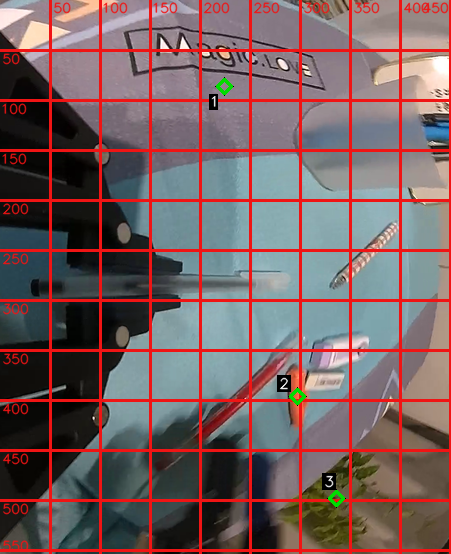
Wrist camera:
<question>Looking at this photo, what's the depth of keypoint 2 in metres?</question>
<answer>0.186</answer>
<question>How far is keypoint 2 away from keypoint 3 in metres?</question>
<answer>0.628</answer>
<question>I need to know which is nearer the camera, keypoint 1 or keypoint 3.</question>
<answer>keypoint 1</answer>
